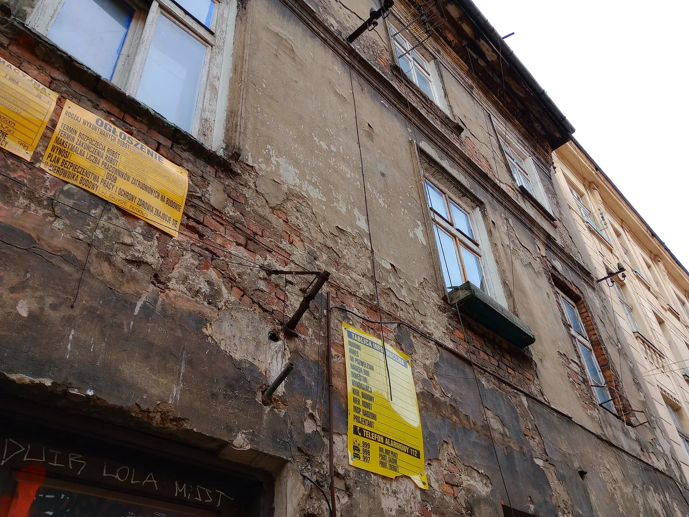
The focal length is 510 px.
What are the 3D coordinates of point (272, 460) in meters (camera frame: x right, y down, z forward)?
(-0.34, 0.96, 2.43)

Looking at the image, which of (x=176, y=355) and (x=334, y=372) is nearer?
(x=176, y=355)

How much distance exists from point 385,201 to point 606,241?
9.98m

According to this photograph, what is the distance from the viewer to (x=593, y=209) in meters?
13.4

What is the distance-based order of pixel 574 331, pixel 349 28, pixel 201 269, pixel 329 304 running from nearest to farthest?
1. pixel 201 269
2. pixel 329 304
3. pixel 349 28
4. pixel 574 331

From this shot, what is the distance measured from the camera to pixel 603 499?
15.8 feet

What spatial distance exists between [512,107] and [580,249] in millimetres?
2868

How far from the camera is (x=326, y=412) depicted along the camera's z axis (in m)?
2.77

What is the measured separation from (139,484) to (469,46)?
8.48 meters

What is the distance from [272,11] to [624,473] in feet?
19.0

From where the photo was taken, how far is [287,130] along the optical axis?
373 cm

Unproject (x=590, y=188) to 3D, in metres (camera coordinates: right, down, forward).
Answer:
(6.77, -1.93, 14.09)

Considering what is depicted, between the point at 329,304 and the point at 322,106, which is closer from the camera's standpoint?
the point at 329,304

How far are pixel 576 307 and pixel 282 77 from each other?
579cm

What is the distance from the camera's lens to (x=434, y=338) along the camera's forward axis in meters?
3.95

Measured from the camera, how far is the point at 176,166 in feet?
9.15

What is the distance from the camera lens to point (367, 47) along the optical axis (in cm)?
582

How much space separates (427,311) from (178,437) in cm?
235

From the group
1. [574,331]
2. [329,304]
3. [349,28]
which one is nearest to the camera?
[329,304]

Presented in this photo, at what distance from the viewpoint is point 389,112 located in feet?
17.8

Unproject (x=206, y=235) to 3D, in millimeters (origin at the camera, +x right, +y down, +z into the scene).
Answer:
(-734, -121, 2734)

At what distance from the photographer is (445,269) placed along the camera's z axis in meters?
4.86
